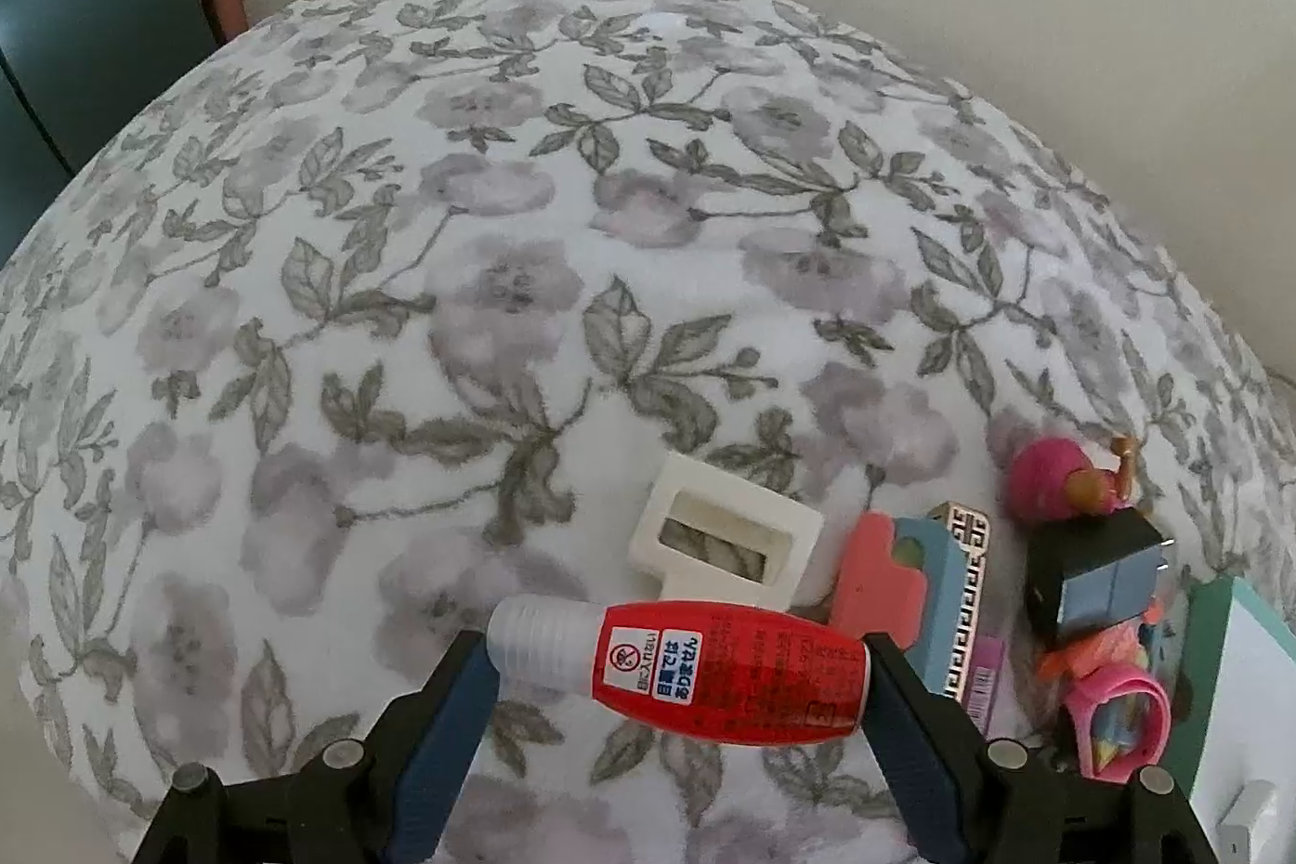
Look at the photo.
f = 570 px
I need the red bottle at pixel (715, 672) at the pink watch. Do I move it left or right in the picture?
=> right
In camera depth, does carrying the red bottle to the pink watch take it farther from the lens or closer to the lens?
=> farther
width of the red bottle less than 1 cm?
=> no
